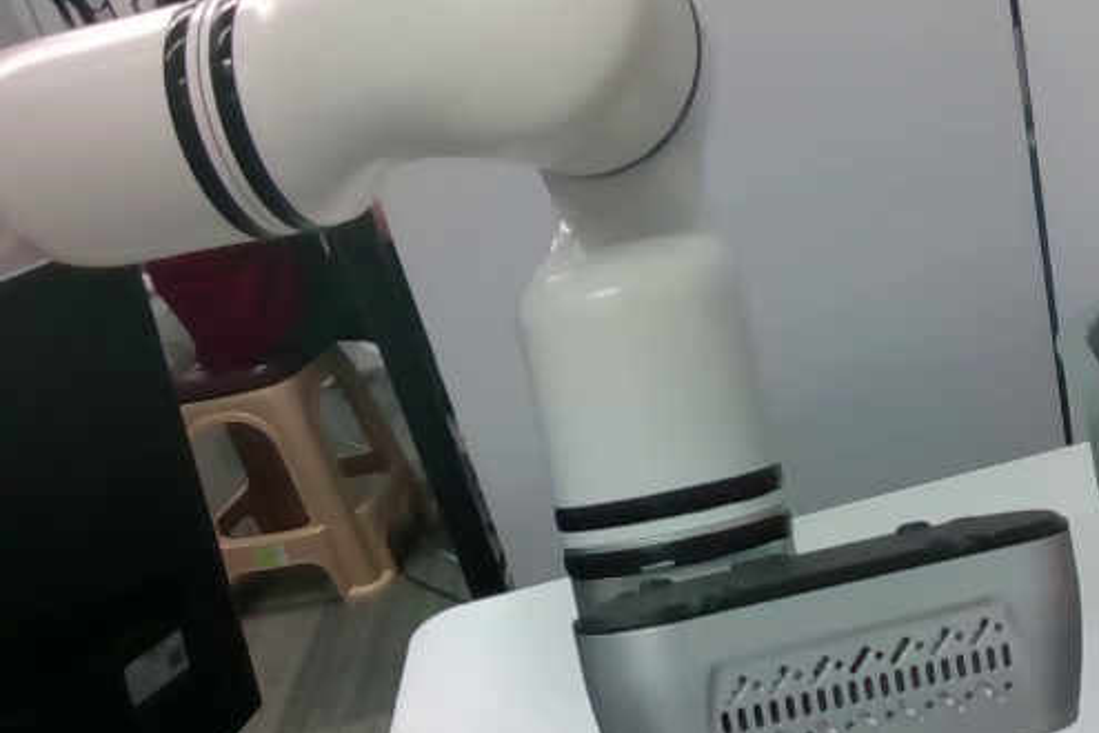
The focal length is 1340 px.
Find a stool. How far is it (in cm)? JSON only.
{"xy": [338, 534], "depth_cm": 240.1}
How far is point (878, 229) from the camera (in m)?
0.826
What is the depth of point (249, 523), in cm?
260.2
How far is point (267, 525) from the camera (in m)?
2.568
